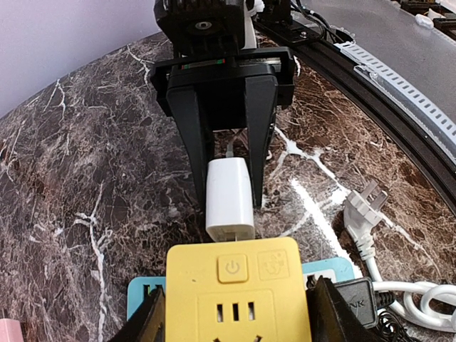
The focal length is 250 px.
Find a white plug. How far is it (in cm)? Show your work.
Location: (229, 188)
Edges: (206, 200), (251, 198)
Size in the image = √((251 − 206)² + (200 − 198)²) = 45 px
True size ≈ 2.6 cm
Distance from the camera = focal length × true size / size in the image = 250 × 2.6 / 45 = 14.4 cm
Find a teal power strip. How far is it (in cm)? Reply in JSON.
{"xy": [141, 285], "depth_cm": 15.2}
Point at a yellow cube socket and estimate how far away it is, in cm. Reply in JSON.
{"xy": [238, 291], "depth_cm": 9.1}
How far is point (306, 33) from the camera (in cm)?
36.4
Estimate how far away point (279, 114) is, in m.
0.27
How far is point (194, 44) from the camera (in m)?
0.11
